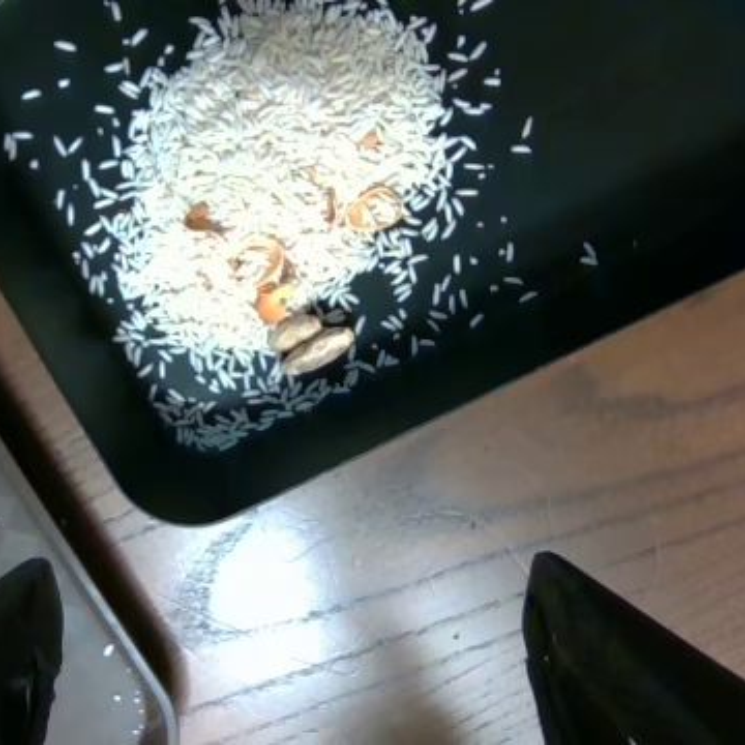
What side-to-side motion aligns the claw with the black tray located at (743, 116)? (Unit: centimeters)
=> 15.1 cm right.
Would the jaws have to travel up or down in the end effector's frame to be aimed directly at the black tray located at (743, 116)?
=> Up.
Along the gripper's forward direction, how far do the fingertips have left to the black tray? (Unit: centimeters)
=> 16.2 cm.
